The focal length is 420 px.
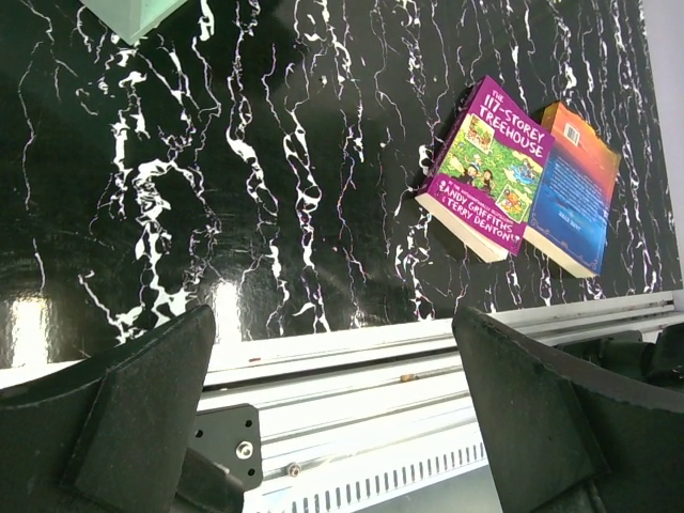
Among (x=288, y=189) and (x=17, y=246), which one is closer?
(x=17, y=246)

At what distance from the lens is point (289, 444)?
37.3 centimetres

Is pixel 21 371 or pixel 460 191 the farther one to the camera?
pixel 460 191

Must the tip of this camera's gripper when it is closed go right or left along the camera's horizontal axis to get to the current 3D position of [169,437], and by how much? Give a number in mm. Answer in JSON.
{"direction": "left", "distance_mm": 43}

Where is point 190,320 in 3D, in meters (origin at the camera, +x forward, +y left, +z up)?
(0.123, 0.045, -0.018)

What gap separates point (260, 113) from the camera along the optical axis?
39.4 centimetres

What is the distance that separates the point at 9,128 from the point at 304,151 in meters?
0.234

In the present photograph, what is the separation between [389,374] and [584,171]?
0.411 metres

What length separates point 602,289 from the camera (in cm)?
62.2

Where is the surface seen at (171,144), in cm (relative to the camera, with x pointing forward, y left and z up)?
(35.3, 14.7, 9.9)

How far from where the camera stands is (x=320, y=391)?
1.293ft

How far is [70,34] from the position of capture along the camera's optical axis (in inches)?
12.82

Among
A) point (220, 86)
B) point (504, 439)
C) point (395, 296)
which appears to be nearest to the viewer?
point (504, 439)

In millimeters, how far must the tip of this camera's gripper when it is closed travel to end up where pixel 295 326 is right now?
247

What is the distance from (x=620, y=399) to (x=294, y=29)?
17.70 inches

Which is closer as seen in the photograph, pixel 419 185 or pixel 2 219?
pixel 2 219

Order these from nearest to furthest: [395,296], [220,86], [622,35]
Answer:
[220,86] < [395,296] < [622,35]

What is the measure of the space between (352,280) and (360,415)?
133 millimetres

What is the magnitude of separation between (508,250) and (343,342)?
8.54 inches

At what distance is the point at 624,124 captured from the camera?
2.311 feet

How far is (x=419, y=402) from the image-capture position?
1.459 ft

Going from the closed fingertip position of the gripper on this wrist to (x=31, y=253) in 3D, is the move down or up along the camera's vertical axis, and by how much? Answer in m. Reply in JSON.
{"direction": "up", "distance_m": 0.024}

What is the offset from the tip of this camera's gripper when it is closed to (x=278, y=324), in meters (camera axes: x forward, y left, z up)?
(0.232, 0.058, -0.039)

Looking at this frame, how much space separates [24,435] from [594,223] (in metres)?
0.663

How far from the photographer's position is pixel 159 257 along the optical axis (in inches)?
13.38

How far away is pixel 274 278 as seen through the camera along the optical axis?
38.4cm

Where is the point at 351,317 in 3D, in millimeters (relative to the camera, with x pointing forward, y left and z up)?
(417, -8, -57)
